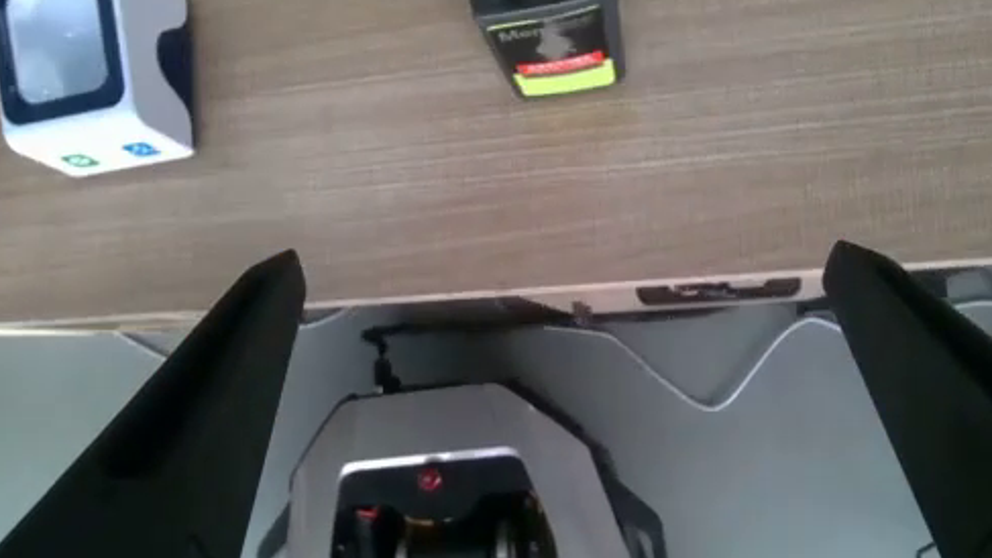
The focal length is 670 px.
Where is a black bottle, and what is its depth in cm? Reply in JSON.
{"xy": [548, 11], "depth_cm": 28.8}
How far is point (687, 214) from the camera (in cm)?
37.1
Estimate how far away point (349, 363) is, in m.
1.099
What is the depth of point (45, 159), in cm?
40.8
